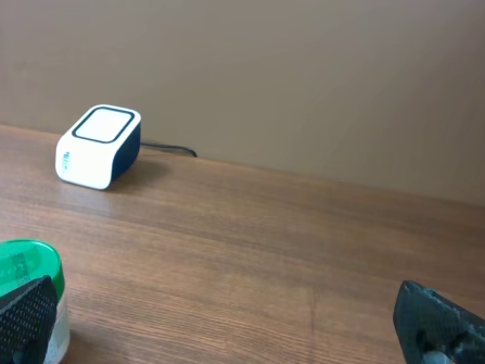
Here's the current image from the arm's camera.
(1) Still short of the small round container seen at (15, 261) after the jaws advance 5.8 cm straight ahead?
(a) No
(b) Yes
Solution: b
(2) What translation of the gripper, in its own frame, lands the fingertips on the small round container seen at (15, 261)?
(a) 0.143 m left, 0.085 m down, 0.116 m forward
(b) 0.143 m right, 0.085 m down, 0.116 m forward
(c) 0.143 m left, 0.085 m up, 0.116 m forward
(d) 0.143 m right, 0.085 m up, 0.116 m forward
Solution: a
